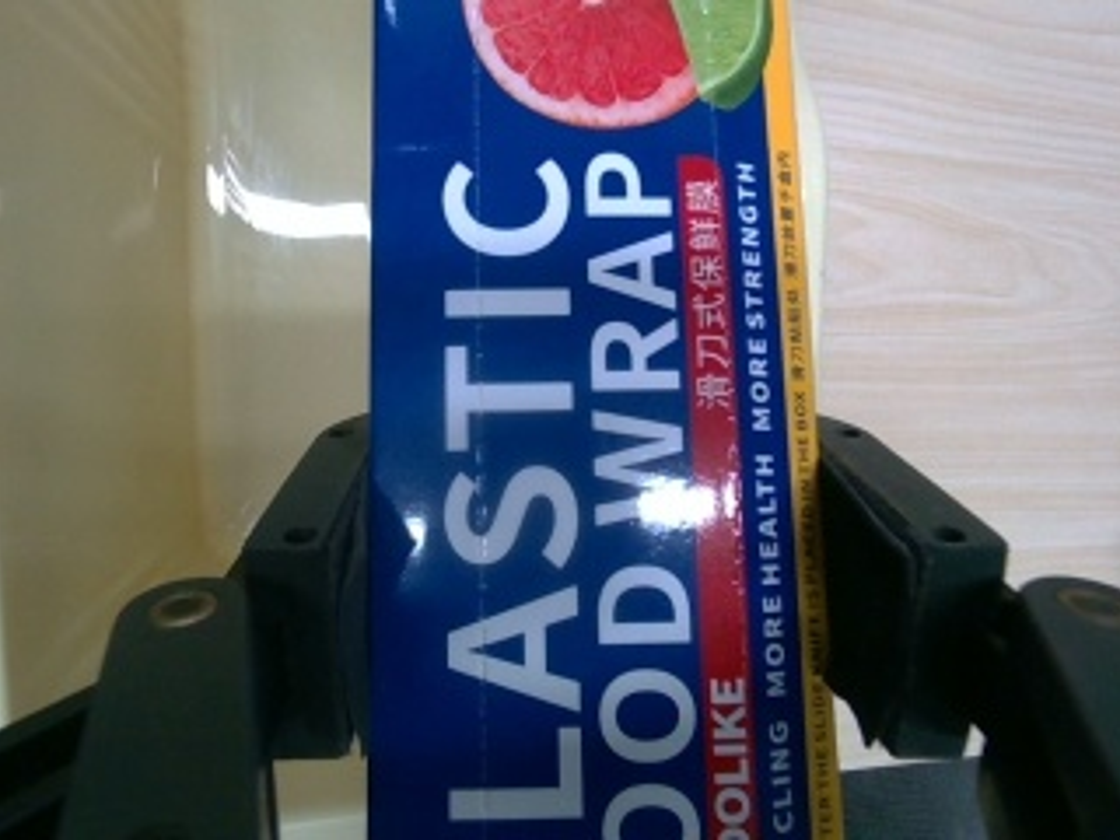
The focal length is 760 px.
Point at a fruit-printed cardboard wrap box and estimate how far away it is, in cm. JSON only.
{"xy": [600, 701], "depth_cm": 8.1}
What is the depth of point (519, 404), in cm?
8.4
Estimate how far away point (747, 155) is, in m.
0.089
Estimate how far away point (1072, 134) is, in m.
0.352
